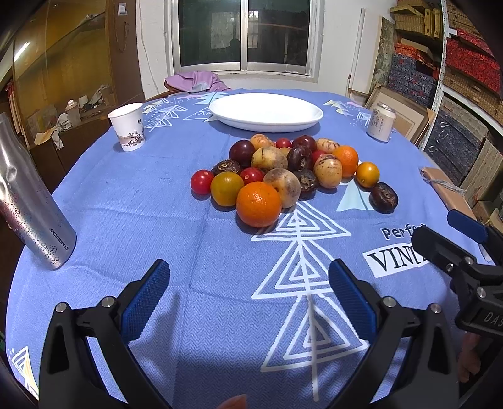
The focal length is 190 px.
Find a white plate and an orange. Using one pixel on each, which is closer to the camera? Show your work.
White plate: pixel (259, 112), depth ≈ 43.3 cm
Orange: pixel (259, 202), depth ≈ 17.6 cm
Compare the depths: 17.6 < 43.3
Answer: orange
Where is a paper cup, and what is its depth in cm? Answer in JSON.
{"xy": [126, 120], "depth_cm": 27.3}
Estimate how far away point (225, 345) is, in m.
0.12
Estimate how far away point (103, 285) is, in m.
0.14
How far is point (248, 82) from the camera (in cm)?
125.7
